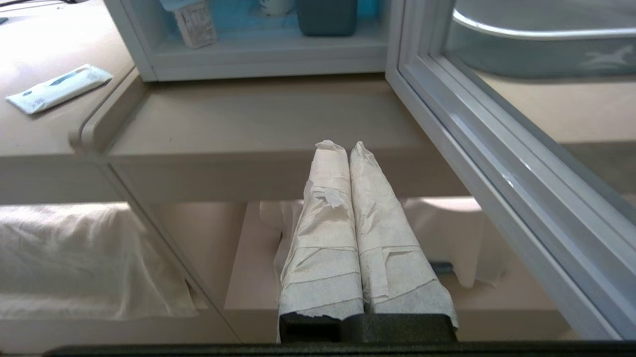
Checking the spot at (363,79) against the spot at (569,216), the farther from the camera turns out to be the spot at (363,79).
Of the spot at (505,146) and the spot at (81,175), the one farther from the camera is the spot at (81,175).
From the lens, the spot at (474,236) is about 616 mm away.
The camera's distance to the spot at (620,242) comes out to 180 mm.
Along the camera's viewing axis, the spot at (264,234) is 877 mm out.
